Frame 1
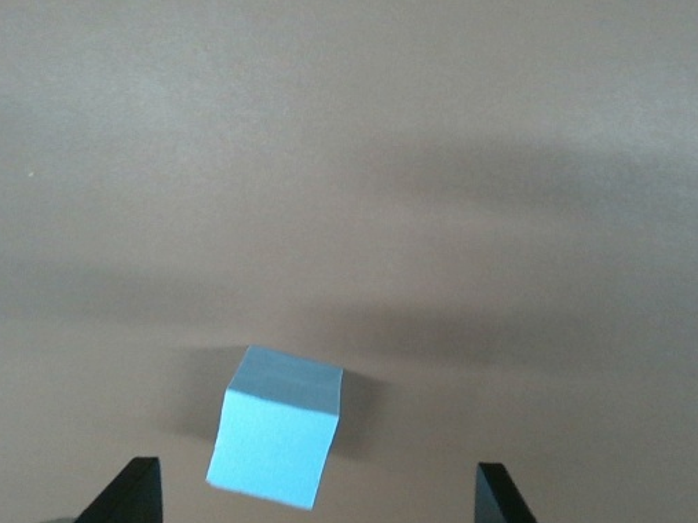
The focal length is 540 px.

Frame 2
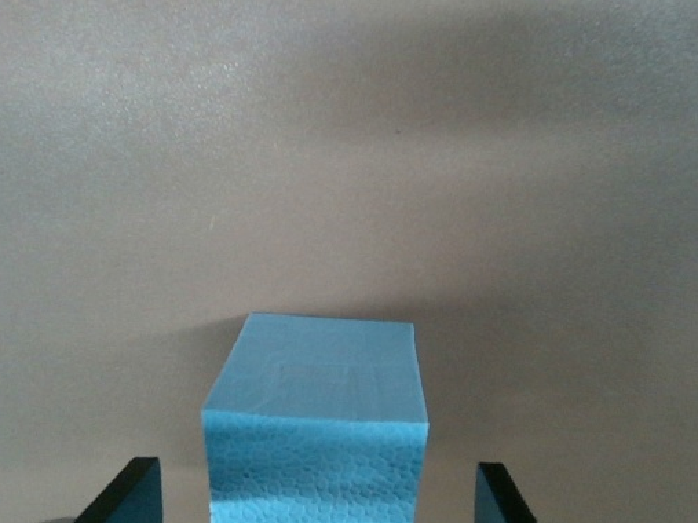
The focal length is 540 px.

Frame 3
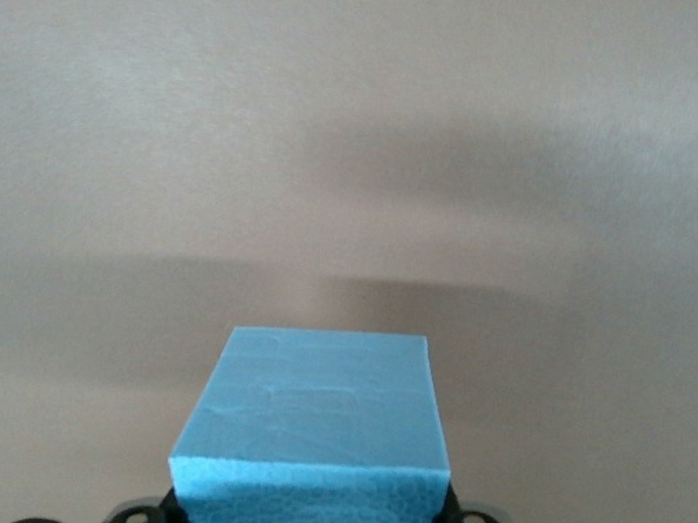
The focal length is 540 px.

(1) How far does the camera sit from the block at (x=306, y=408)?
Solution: Approximately 12.4 centimeters
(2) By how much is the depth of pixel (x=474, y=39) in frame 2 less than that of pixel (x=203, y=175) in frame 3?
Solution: 8.5 centimeters
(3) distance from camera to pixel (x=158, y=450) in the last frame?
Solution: Approximately 27.7 centimeters
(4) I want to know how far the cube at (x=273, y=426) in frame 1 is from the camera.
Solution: Approximately 27.0 centimeters
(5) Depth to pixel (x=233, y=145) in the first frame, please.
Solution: Approximately 30.0 centimeters
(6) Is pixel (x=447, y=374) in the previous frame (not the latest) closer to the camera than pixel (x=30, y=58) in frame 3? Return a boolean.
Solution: True
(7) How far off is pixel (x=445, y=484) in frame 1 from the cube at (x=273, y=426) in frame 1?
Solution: Approximately 14.0 centimeters
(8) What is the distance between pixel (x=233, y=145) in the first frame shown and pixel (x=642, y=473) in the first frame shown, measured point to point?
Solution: Approximately 32.9 centimeters
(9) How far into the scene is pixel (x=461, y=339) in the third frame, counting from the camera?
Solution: Approximately 26.4 centimeters
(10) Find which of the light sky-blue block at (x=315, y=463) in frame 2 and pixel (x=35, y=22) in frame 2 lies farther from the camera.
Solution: Pixel (x=35, y=22) in frame 2
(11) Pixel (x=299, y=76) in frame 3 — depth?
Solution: Approximately 23.6 centimeters
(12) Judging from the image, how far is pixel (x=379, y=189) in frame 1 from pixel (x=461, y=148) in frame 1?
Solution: Approximately 5.0 centimeters
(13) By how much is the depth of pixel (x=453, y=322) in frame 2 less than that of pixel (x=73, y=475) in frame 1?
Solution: 15.7 centimeters
